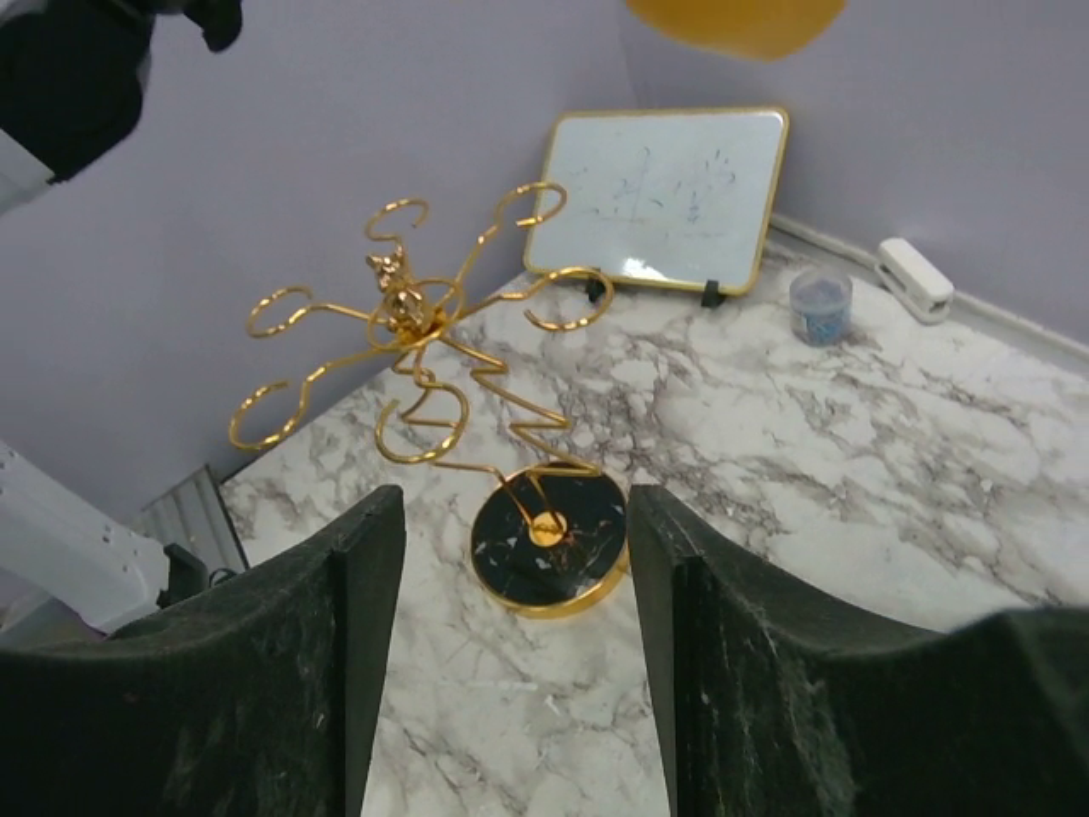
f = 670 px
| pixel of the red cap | not in frame |
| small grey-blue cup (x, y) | column 821, row 305 |
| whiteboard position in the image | column 655, row 201 |
